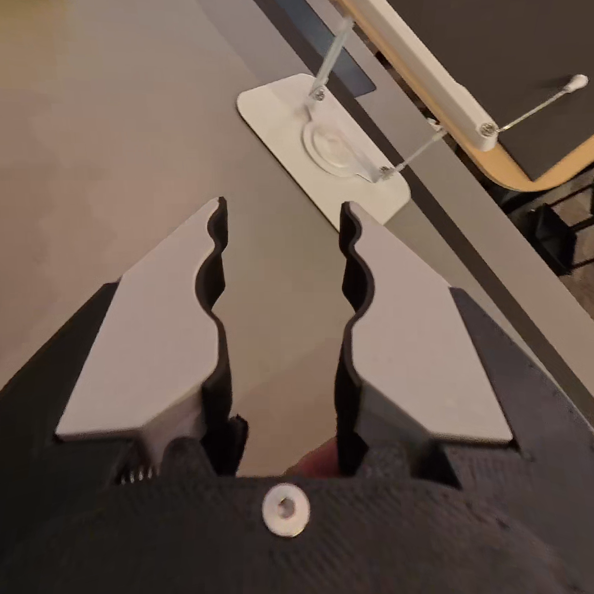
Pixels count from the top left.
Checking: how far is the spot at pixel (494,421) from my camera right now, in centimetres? 7 cm.
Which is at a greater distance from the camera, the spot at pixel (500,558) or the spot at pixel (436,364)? The spot at pixel (436,364).
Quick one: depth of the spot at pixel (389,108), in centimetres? 58 cm.
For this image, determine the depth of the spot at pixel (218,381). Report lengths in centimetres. 7 cm.
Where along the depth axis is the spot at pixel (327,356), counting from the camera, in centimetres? 37 cm.
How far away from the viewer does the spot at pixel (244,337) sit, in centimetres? 34 cm.
